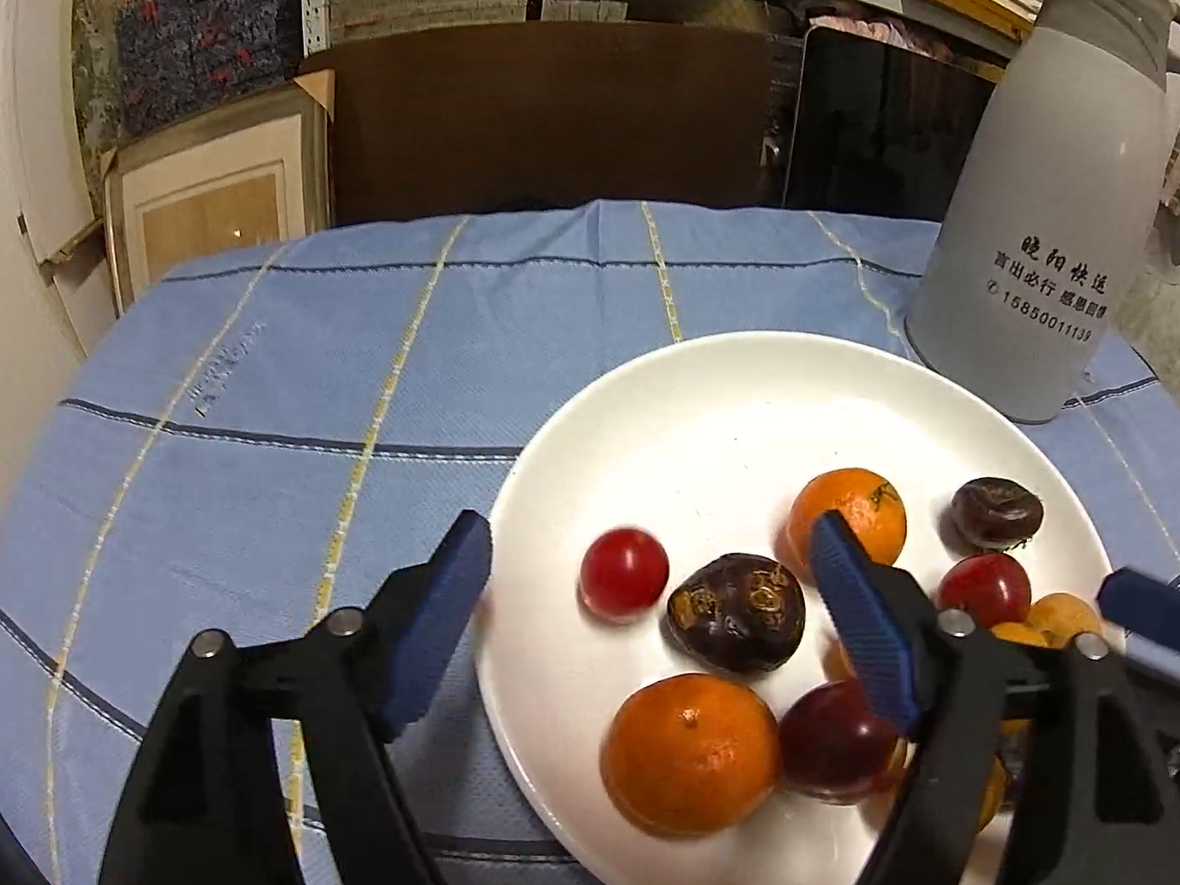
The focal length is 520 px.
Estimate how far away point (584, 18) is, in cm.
78.1
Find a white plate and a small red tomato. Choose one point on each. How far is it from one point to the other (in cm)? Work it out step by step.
White plate: at (741, 387), depth ≈ 24.1 cm
Small red tomato: at (622, 574), depth ≈ 15.2 cm
Offset across the image ≈ 7.7 cm
Depth offset = 24.1 − 15.2 = 8.9 cm
Distance = √(offset across the image² + depth offset²) = √(7.7² + 8.9²) = 11.8 cm
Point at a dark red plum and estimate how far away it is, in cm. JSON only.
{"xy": [834, 740], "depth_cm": 10.5}
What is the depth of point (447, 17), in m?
0.724
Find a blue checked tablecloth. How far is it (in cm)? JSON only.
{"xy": [320, 355], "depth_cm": 26.2}
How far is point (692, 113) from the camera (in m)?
0.882
